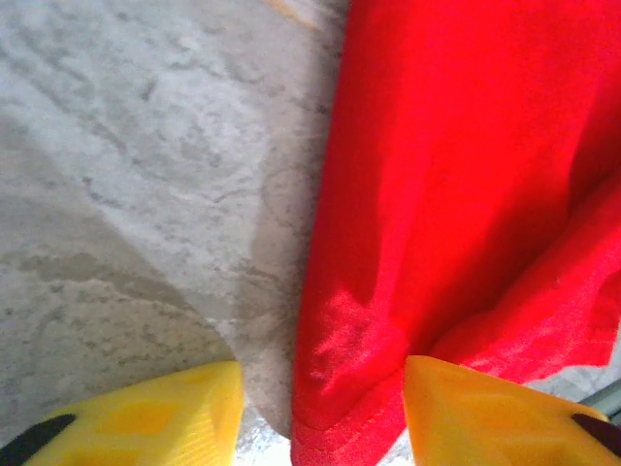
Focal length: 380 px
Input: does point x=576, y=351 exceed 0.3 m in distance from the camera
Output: no
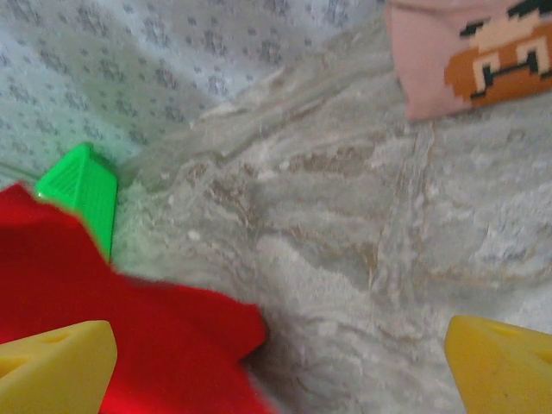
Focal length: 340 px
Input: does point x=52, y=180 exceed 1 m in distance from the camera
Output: no
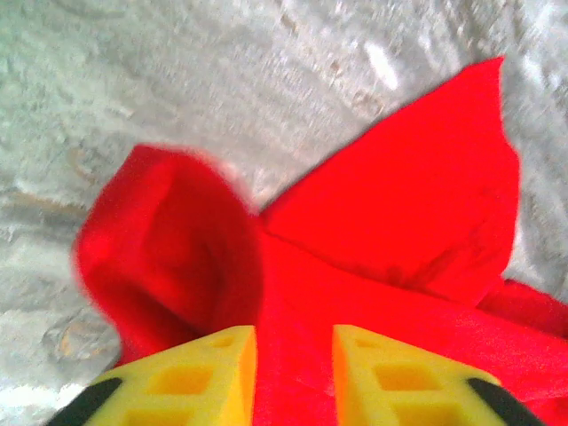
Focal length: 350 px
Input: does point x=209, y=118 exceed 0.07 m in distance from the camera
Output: yes
